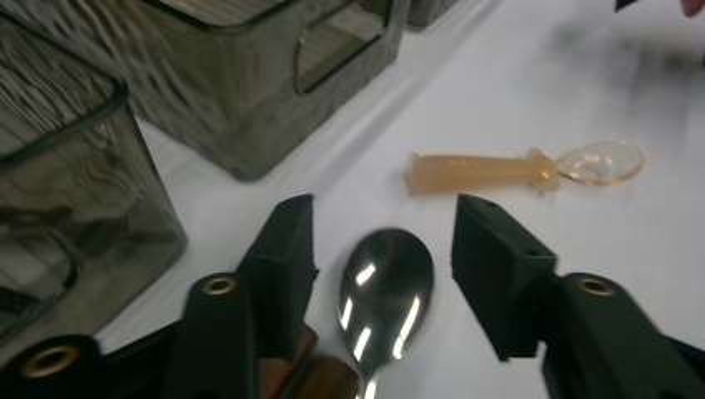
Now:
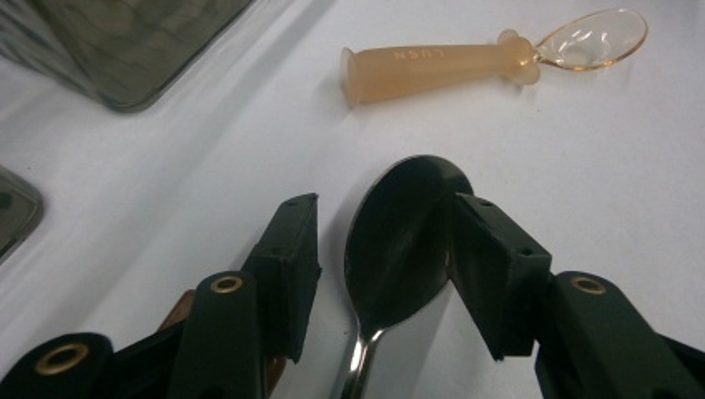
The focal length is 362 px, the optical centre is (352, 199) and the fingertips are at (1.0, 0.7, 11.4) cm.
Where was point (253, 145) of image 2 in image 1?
[337, 216]
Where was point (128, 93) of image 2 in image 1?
[250, 167]
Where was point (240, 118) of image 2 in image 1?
[328, 195]
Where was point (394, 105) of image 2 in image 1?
[445, 197]
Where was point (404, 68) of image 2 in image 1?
[456, 171]
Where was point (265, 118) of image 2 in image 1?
[346, 197]
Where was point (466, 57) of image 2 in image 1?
[502, 167]
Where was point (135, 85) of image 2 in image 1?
[255, 162]
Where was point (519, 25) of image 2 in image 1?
[542, 145]
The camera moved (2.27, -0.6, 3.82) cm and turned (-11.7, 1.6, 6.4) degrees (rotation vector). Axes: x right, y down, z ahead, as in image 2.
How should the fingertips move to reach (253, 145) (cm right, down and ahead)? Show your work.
In image 1: (337, 216)
Lens distortion: small
Corrected for the turn = (337, 216) rotated by (11.7, -1.6, -6.4) degrees = (324, 144)
Parallax in x = 324 - 253 = 71 px
Pixels from centre = 324 - 352 = -28 px
Depth = (focal length * move right - pixels from centre * move ahead) / parallax = (362 * 2.27 - (-28) * 3.82) / 71 = (821.74 - (-106.96)) / 71 = 928.7 / 71 = 13.1 cm
Right of the camera = (x - centre x) * depth / focal length = (253 - 352) * 13.1 / 362 = -3.6 cm
Down from the camera = (y - centre y) * depth / focal length = (145 - 199) * 13.1 / 362 = -2.0 cm
Offset = (right, down, depth) - fingertips = (-3.6, -2.0, 13.1) - (1.0, 0.7, 11.4) = (-4.6, -2.7, 1.7) cm
Between the fingers? no
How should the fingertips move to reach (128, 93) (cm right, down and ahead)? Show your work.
In image 1: (250, 167)
Lens distortion: small
Corrected for the turn = (250, 167) rotated by (11.7, -1.6, -6.4) degrees = (228, 103)
Parallax in x = 228 - 128 = 100 px
Pixels from centre = 228 - 352 = -124 px
Depth = (focal length * move right - pixels from centre * move ahead) / parallax = (362 * 2.27 - (-124) * 3.82) / 100 = (821.74 - (-473.68)) / 100 = 1295.42 / 100 = 13.0 cm
Right of the camera = (x - centre x) * depth / focal length = (128 - 352) * 13.0 / 362 = -8.0 cm
Down from the camera = (y - centre y) * depth / focal length = (93 - 199) * 13.0 / 362 = -3.8 cm
Offset = (right, down, depth) - fingertips = (-8.0, -3.8, 13.0) - (1.0, 0.7, 11.4) = (-9.0, -4.5, 1.6) cm
Between the fingers? no
